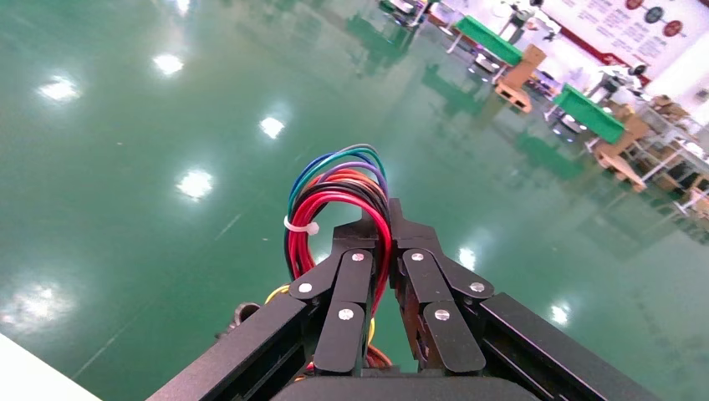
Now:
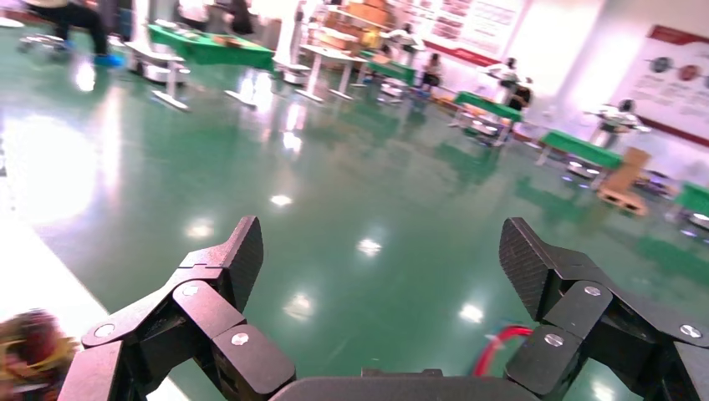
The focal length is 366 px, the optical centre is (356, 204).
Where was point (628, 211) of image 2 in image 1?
[516, 108]
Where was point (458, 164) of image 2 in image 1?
[370, 43]
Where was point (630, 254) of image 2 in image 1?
[511, 148]
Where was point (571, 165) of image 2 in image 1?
[478, 57]
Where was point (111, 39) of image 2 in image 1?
out of view
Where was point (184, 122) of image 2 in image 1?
out of view
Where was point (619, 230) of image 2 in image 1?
[506, 125]
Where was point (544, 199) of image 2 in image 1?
[448, 89]
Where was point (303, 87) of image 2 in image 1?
out of view
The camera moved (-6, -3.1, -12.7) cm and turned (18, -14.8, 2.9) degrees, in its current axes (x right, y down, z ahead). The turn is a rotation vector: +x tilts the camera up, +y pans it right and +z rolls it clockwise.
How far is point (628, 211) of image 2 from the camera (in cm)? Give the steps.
In image 1: (516, 108)
Lens distortion: small
With the camera's turn undone = (516, 108) rotated by (-18, 14.8, -2.9) degrees = (634, 208)
Disparity in x = 634 − 628 = 6 px, too small to triangulate
Depth by eye ≈ 300.9 cm
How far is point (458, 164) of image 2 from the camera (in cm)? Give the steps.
In image 1: (370, 43)
Lens distortion: small
With the camera's turn undone = (370, 43) rotated by (-18, 14.8, -2.9) degrees = (458, 161)
Disparity in y = 161 − 164 = -3 px, too small to triangulate
Depth by eye ≈ 302.2 cm
